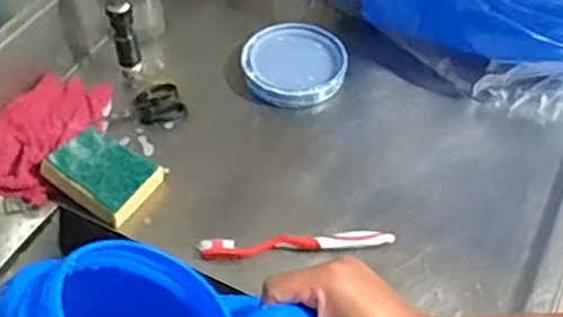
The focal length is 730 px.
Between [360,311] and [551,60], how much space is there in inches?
18.72

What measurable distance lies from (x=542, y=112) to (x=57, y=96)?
559 millimetres

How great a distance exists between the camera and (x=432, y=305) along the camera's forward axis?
2.265 ft

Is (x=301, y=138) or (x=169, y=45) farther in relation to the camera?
(x=169, y=45)

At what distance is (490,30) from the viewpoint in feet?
2.627

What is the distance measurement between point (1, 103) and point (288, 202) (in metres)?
0.335

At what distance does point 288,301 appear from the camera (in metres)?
0.472

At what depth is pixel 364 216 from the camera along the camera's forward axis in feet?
2.459

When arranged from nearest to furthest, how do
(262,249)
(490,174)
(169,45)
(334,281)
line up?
(334,281), (262,249), (490,174), (169,45)

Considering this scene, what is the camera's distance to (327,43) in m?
0.891

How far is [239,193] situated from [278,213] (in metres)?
0.051

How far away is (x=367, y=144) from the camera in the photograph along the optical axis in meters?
0.810

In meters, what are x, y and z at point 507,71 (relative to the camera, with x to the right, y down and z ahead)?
(0.255, -0.098, 0.826)

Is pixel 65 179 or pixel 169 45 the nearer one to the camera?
pixel 65 179

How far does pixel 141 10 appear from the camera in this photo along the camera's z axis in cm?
89.4

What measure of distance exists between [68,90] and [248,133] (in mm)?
217

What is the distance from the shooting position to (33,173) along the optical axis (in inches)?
29.60

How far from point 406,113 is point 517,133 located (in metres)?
0.128

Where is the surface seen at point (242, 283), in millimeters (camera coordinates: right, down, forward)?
(-37, 119, 703)

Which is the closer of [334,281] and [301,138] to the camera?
[334,281]

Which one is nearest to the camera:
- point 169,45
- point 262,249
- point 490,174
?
point 262,249

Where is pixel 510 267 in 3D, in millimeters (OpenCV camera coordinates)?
(220, 105, 707)

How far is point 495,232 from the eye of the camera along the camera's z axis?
73.7cm
